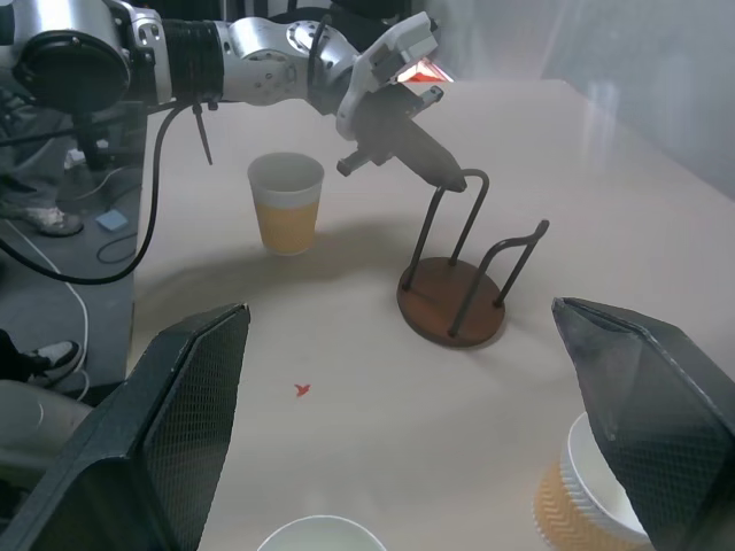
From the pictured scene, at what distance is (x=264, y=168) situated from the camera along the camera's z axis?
1.480 feet

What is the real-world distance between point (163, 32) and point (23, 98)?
0.10 meters

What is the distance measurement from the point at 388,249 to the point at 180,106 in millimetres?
240

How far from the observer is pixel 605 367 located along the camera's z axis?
0.08 metres

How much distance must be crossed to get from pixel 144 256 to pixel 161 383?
1.392 ft

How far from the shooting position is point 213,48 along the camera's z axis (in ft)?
1.11

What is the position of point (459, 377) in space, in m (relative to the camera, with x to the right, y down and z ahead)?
(0.081, 0.085, 0.388)

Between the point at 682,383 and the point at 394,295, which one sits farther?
the point at 394,295

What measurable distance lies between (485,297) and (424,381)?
0.12m

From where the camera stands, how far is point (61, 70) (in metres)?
0.28

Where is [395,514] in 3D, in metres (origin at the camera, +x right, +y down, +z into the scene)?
(0.021, 0.158, 0.303)

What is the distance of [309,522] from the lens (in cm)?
27.7

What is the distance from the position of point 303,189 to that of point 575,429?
289 mm

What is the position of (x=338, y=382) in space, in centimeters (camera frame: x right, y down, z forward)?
(-2.1, 8.5, 37.0)

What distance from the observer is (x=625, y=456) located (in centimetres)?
7.8

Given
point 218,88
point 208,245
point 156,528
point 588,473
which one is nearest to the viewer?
point 156,528

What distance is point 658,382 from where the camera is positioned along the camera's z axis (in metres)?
0.07

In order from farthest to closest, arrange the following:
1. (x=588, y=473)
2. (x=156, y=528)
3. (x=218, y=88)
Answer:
(x=218, y=88) → (x=588, y=473) → (x=156, y=528)

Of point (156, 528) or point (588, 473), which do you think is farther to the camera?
point (588, 473)

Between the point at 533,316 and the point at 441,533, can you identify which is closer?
the point at 441,533

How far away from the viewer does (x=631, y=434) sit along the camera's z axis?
7.6 cm

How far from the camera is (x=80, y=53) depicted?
0.910ft

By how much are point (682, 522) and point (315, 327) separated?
0.35m
